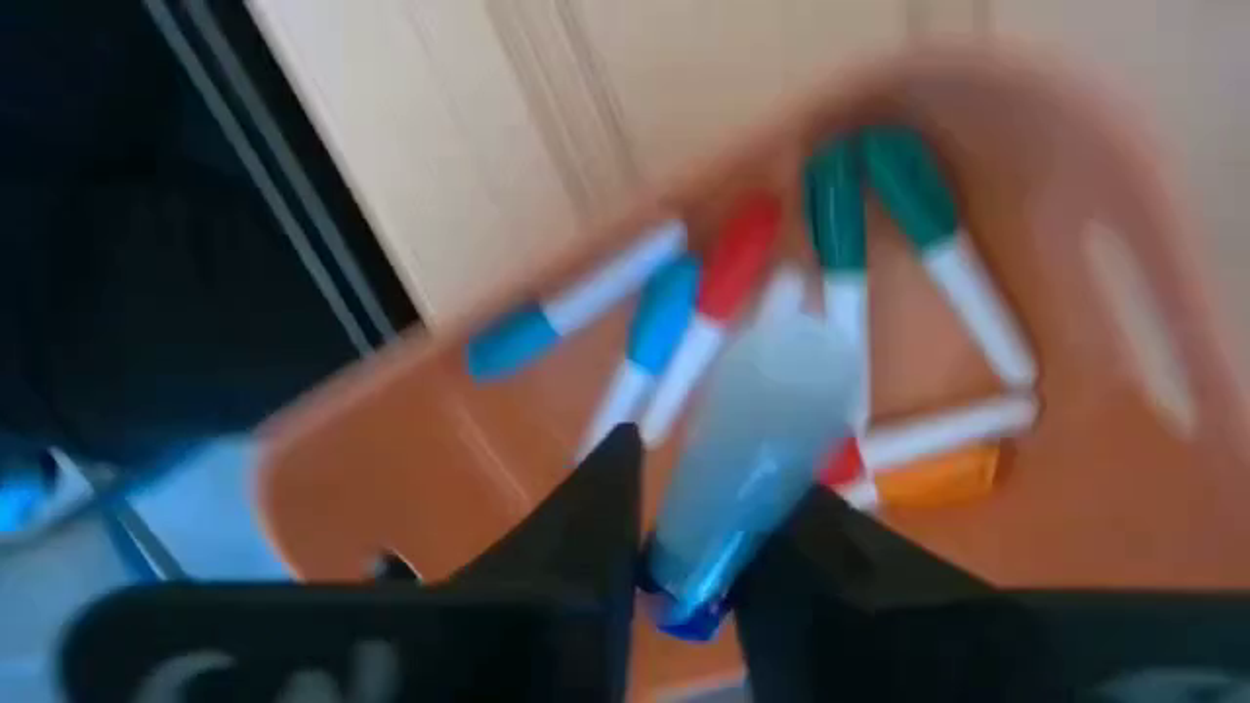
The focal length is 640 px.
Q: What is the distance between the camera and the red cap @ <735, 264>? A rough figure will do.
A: About 19 centimetres
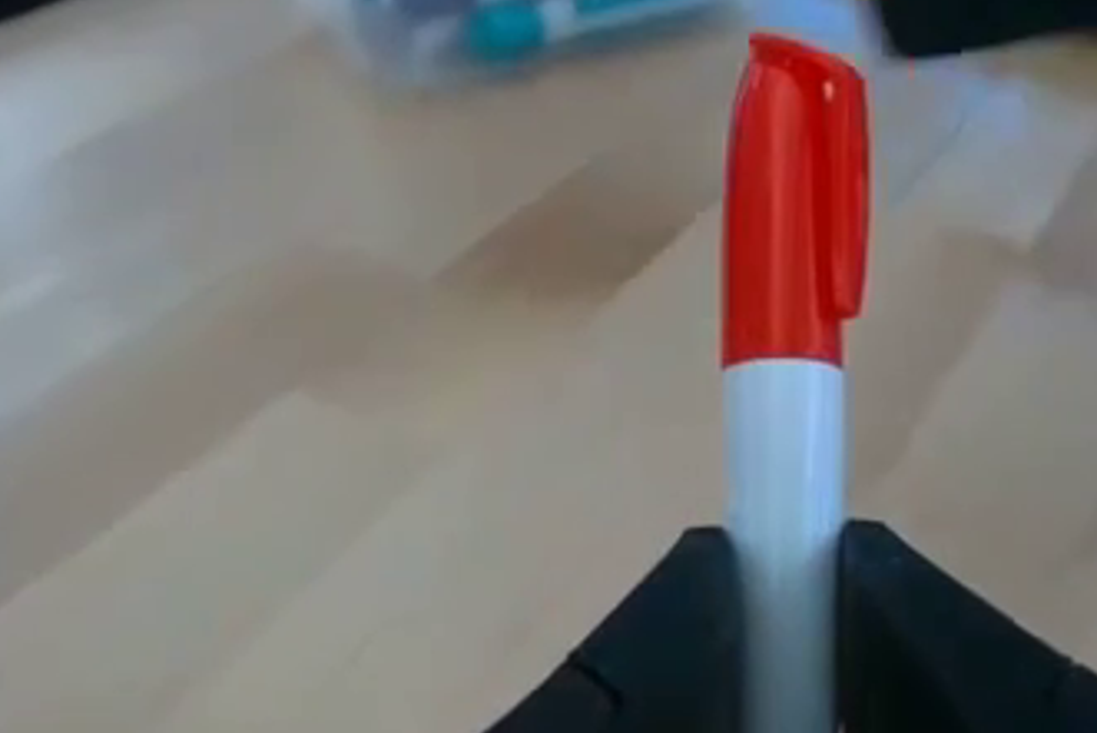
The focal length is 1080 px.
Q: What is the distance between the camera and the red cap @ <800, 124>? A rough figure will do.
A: About 11 centimetres
